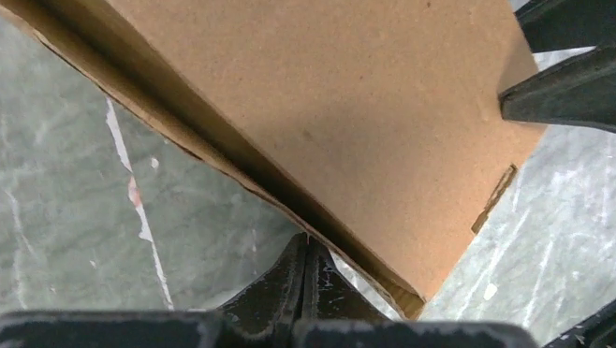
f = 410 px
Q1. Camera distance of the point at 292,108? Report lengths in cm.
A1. about 10.0 cm

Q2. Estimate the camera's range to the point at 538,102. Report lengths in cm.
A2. about 12.3 cm

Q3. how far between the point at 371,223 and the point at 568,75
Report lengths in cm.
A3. about 7.1 cm

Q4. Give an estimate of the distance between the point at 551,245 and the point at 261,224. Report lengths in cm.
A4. about 20.4 cm

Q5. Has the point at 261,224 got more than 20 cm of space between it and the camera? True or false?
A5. false

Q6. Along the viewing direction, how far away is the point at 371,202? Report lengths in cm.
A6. about 11.7 cm

